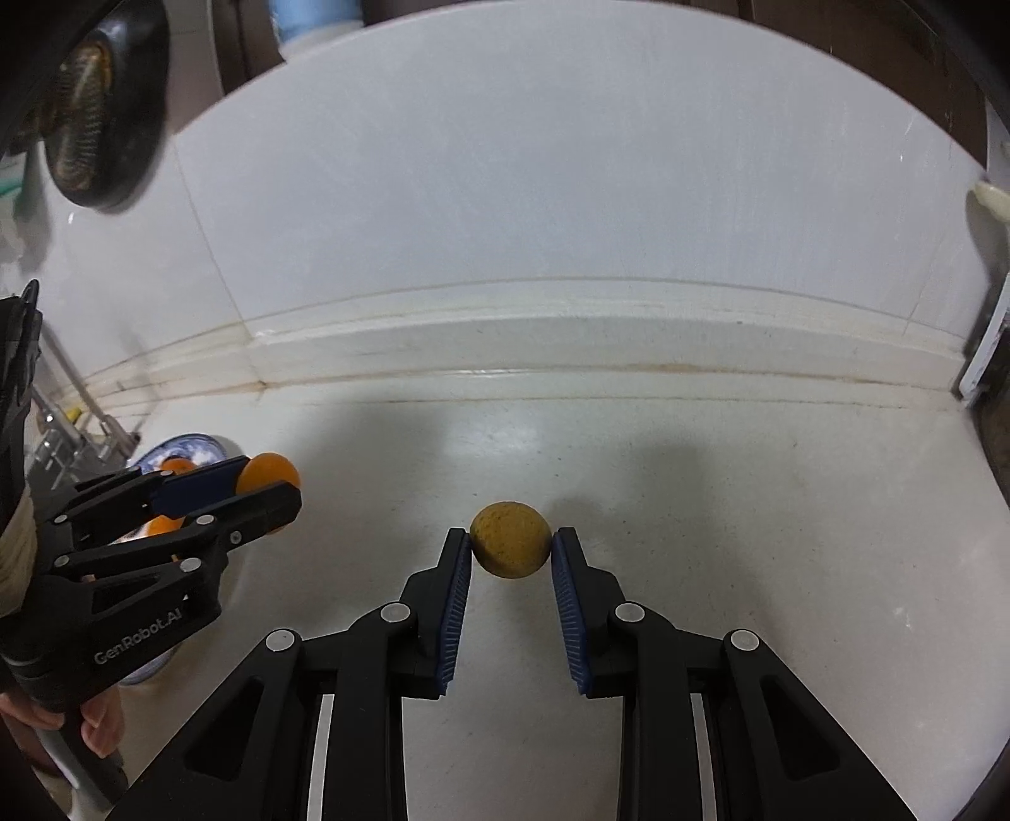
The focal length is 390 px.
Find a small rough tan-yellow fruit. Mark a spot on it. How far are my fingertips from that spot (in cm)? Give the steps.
Where the fingertips would meet: at (513, 542), depth ~ 12.9 cm
Small rough tan-yellow fruit: at (510, 539), depth ~ 11.1 cm
Ahead = object depth - fingertip depth = 11.1 - 12.9 = -1.8 cm
Right of the fingertips ~ -0.1 cm
Down from the fingertips ~ -0.6 cm
Straight-line distance = sqrt(ahead**2 + right**2 + down**2) = sqrt((-1.8)**2 + (-0.1)**2 + (-0.6)**2) = 1.9 cm
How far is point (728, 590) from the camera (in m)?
0.151
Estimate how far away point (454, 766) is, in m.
0.113
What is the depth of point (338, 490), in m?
0.216
